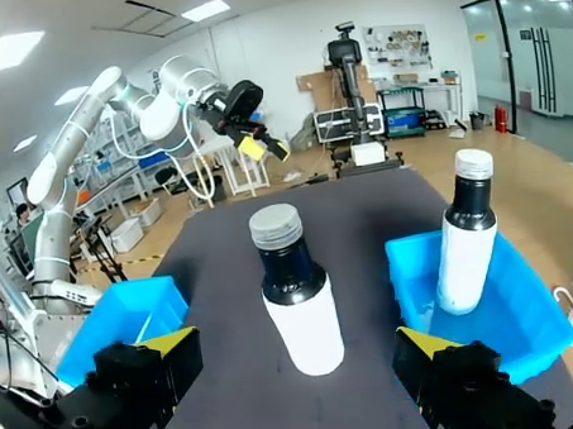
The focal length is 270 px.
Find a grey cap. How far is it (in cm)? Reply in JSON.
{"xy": [275, 224], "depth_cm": 19.5}
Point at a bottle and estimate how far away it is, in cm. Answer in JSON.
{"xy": [468, 224], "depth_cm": 23.3}
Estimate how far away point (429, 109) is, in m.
3.817
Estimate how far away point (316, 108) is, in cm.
371.4
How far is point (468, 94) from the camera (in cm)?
365.5
